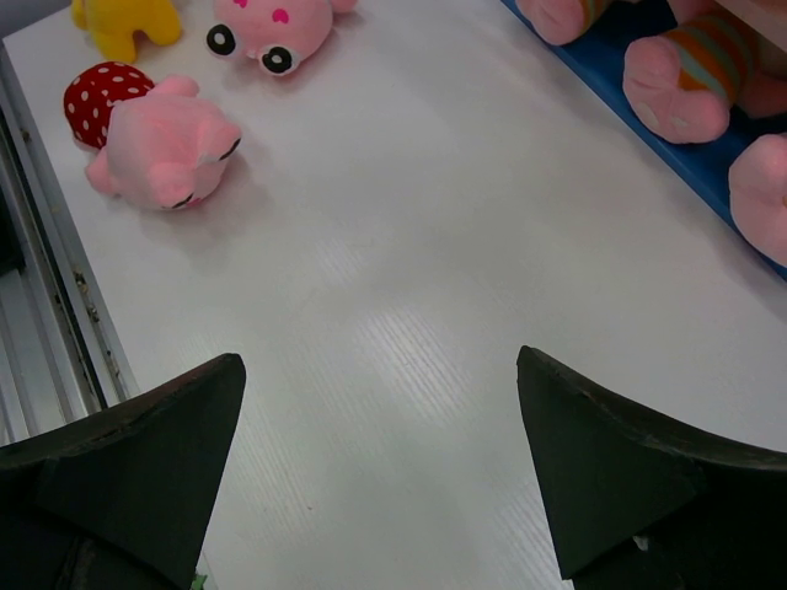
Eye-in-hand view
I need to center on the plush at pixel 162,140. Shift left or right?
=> left
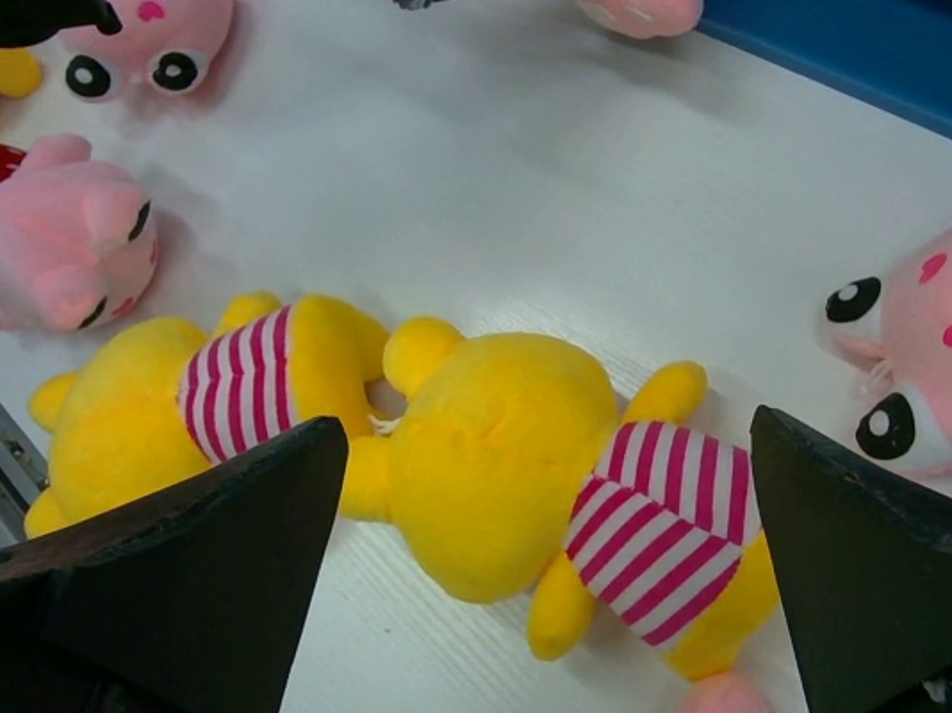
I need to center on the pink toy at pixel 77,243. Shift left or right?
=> left
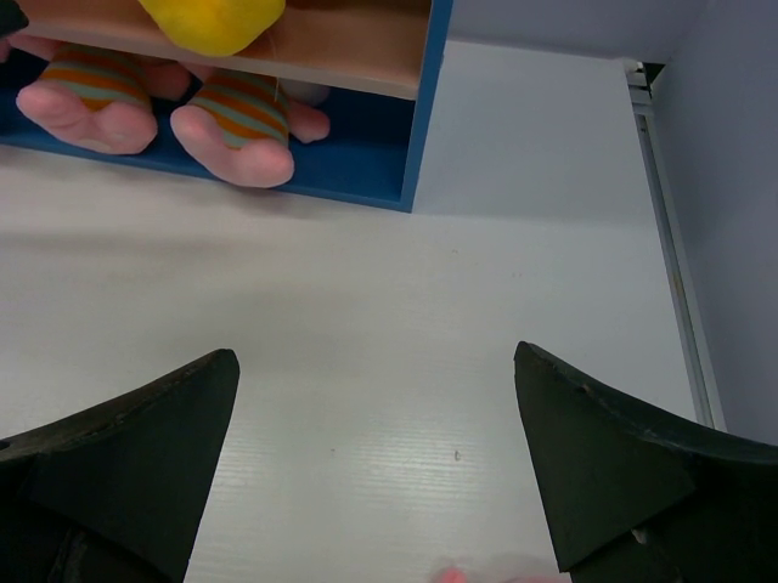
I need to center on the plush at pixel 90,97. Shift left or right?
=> left
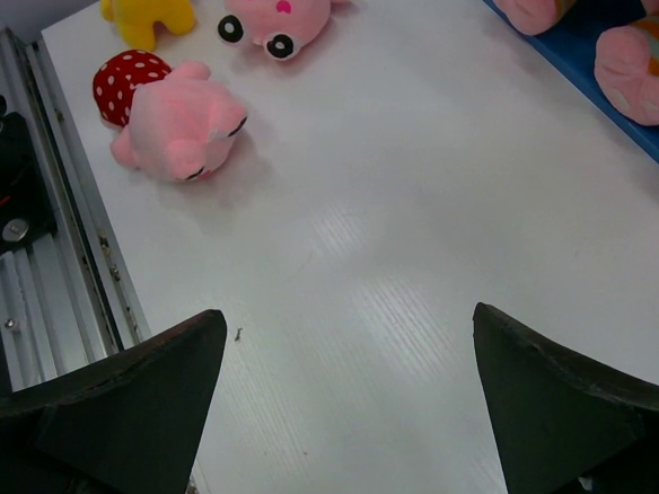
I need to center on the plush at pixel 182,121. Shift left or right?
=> left
